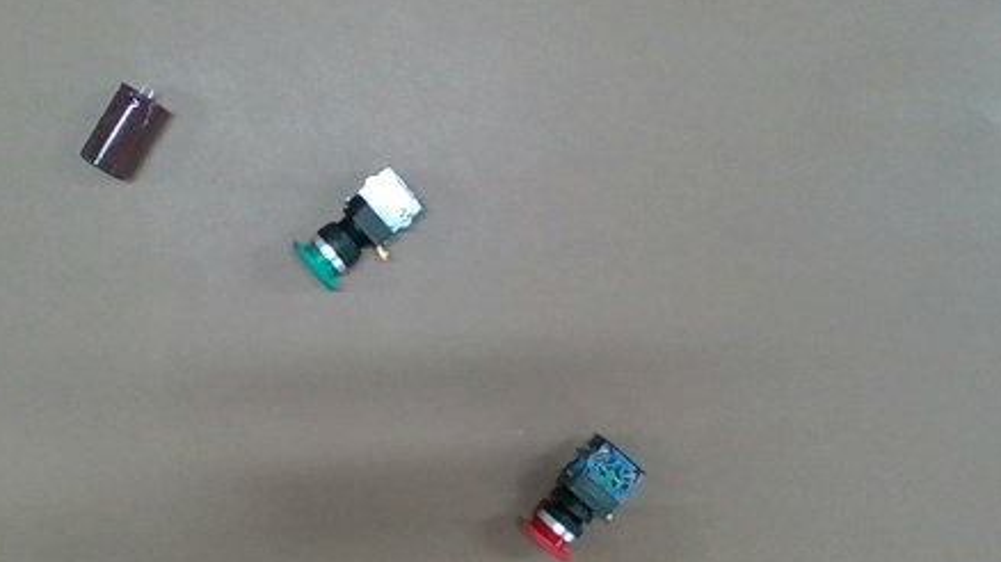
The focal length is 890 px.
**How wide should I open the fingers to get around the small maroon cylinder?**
0.032 m

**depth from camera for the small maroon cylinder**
0.520 m

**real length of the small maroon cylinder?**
0.053 m

